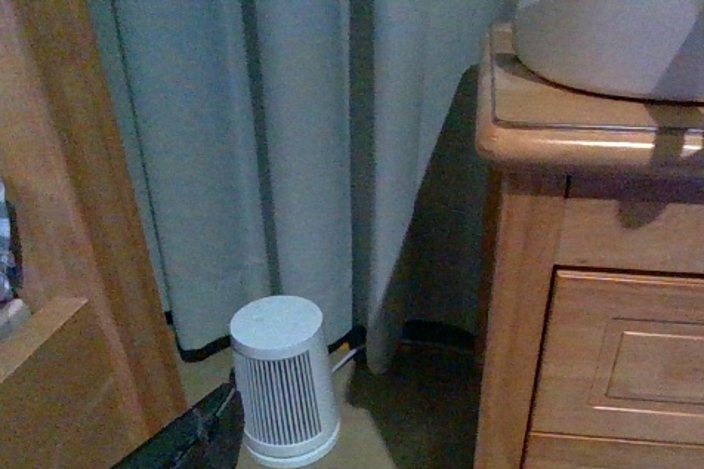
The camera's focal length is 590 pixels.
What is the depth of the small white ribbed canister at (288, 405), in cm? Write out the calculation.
Real size ≈ 22.4 cm
Edges: (273, 296), (297, 466)
Size in the image = √((297 − 273)² + (466 − 296)²) = 172 px
Distance = focal length × real size ÷ size in the image = 590 × 22.4 ÷ 172 = 76.8 cm
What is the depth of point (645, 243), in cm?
37.1
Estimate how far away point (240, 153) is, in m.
0.800
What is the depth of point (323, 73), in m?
0.689
